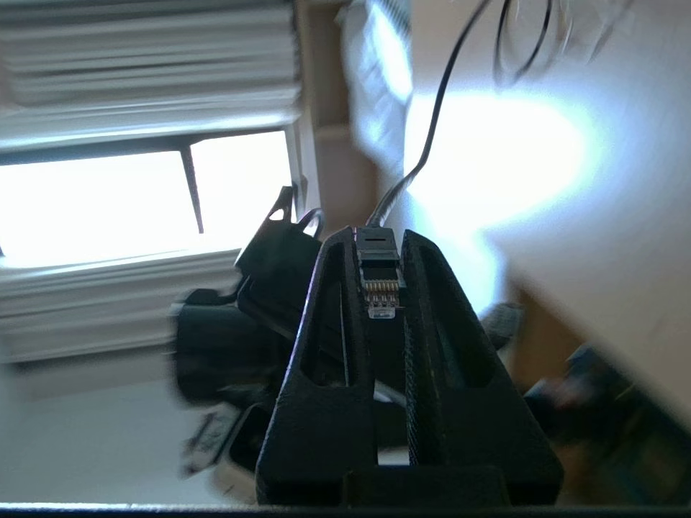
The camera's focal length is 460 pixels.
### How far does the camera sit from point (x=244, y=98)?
about 7.7 feet

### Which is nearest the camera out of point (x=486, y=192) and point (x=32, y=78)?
point (x=486, y=192)

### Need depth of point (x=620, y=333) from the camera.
about 1.7 feet

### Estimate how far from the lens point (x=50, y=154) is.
about 8.0 feet

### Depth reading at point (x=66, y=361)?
about 9.1 feet

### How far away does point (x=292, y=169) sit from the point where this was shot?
about 9.0 feet

